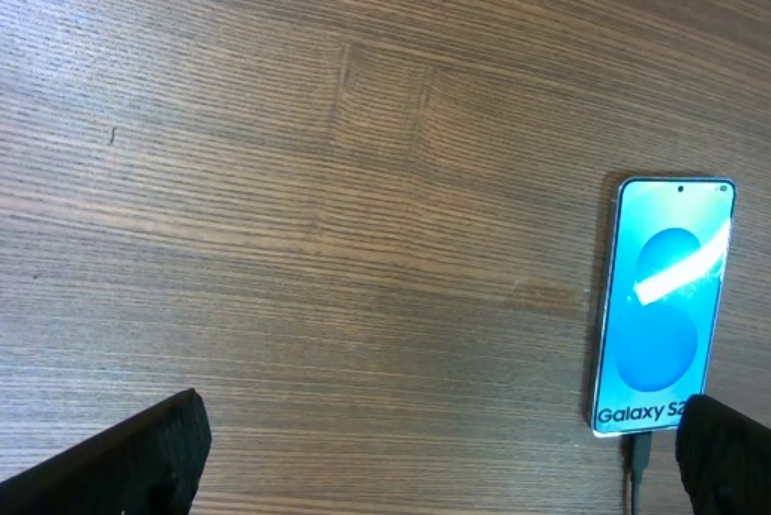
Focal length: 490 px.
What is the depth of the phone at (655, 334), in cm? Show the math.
Real size ≈ 14.4 cm
Endpoints: (642, 430), (679, 177)
Size in pixels = √((679 - 642)² + (430 - 177)²) = 256 px
Distance from the camera = focal length × real size / size in pixels = 490 × 14.4 / 256 = 27.6 cm
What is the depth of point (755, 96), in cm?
25.6
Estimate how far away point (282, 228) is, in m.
0.22
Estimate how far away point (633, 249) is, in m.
0.25
